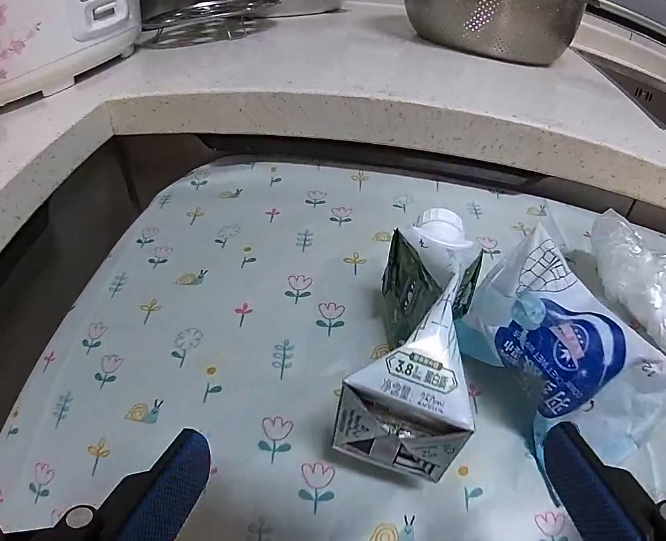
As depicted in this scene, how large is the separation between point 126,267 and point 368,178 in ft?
0.664

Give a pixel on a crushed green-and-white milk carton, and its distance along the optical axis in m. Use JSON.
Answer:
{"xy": [419, 368], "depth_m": 0.121}

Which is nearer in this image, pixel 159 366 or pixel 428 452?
pixel 428 452

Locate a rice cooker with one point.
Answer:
[51, 7]

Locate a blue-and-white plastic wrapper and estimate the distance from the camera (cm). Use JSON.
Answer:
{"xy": [566, 362], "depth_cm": 14.7}

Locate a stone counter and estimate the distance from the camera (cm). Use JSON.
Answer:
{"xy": [346, 94], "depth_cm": 29.4}

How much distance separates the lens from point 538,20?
1.211ft

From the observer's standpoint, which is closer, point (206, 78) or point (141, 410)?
point (141, 410)

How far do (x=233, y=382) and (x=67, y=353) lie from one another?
0.383 ft

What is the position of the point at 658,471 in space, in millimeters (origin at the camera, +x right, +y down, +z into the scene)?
(171, 104, 147)

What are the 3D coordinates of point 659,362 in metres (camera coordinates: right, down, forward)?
(0.142, 0.037, 0.135)

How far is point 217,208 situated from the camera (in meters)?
0.315

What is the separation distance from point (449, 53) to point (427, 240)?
34.5cm

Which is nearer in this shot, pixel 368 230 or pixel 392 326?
pixel 392 326

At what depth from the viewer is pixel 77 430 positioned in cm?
17.9

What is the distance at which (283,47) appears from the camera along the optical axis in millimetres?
410

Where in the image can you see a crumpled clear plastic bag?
(646, 281)

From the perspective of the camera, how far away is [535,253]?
183 millimetres

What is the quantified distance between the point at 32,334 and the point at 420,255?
0.313 meters

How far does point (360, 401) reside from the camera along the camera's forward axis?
127 millimetres

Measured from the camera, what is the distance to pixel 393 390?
0.121 metres

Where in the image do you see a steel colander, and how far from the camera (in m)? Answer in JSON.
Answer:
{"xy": [496, 7], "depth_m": 0.368}

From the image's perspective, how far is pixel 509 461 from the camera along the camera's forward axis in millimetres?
165
